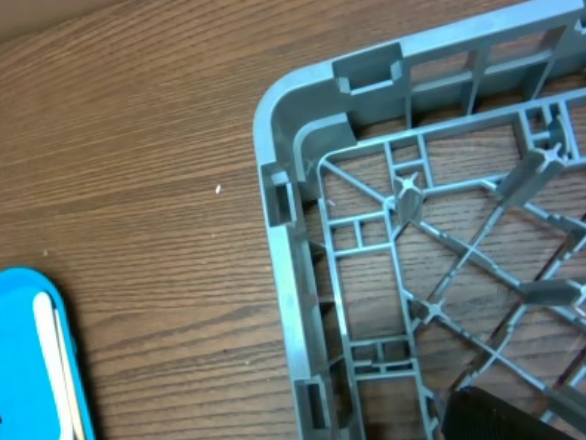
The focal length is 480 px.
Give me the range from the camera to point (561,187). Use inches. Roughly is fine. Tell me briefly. The estimated depth of point (561,187) from the camera is 11 inches.
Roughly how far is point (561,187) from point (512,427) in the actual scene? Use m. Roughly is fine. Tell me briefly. The estimated distance from point (512,427) to point (561,187) is 0.24 meters.
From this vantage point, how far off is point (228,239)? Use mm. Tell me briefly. Point (228,239) sits 323 millimeters from the camera.
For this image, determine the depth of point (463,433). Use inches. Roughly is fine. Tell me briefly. Relative to the camera, point (463,433) sits at a depth of 4 inches.
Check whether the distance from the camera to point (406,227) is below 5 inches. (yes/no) No.
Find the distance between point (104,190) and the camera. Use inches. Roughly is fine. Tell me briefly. The camera sees point (104,190) at a depth of 14 inches.
